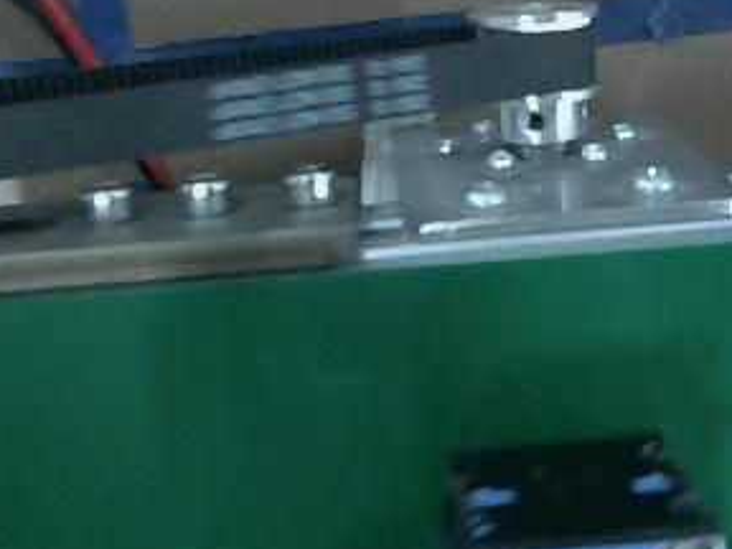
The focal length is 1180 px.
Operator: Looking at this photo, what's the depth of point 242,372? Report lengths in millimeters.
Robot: Estimated at 169 millimeters.
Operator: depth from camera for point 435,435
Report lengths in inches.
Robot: Around 6.8 inches.
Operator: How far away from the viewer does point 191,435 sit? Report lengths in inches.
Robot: Looks like 6.8 inches.
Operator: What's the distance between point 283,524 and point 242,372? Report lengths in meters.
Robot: I get 0.025 meters.
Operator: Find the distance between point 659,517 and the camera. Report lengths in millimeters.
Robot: About 155 millimeters from the camera.
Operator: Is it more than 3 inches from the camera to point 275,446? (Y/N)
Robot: Y
